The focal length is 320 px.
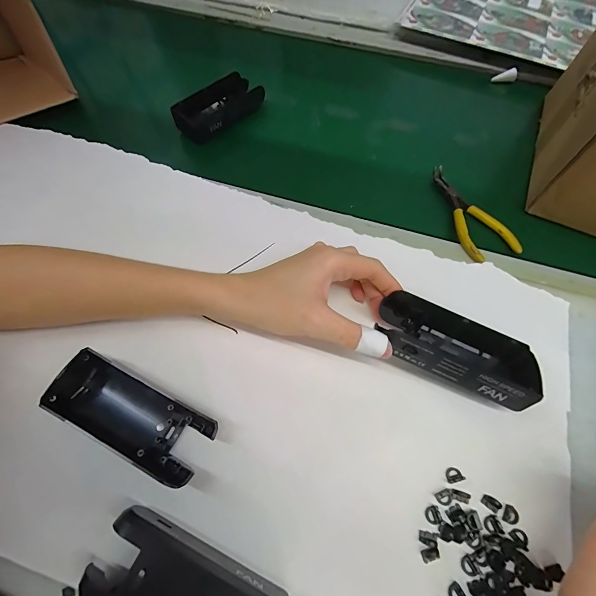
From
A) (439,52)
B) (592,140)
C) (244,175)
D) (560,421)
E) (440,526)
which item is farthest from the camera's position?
(439,52)

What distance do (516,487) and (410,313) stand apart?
130mm

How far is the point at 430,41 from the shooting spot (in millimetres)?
441

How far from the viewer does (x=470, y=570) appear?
19.0 cm

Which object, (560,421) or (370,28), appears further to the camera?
(370,28)

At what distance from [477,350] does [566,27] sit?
534mm

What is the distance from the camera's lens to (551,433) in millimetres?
225

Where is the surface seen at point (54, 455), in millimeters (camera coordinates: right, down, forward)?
(-162, 105, 213)

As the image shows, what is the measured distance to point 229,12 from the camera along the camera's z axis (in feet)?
1.612

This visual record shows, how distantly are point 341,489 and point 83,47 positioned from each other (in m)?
1.007

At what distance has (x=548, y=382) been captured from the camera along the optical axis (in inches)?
9.47

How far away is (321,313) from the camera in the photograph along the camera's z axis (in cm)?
20.6

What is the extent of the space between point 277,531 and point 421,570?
0.089m

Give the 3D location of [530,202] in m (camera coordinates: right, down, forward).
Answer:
(0.233, -0.096, 0.321)

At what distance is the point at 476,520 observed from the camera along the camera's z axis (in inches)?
7.83

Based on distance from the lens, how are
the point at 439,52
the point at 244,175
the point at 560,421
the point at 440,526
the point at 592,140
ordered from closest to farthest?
the point at 440,526 < the point at 560,421 < the point at 592,140 < the point at 244,175 < the point at 439,52

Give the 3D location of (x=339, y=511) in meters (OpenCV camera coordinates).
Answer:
(0.027, 0.139, 0.209)

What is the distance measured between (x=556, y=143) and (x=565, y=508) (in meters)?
0.314

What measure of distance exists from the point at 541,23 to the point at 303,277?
56.5cm

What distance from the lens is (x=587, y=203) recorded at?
292mm

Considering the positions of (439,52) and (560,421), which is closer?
(560,421)

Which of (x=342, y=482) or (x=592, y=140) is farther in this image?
(x=592, y=140)

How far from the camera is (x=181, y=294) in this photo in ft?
0.722
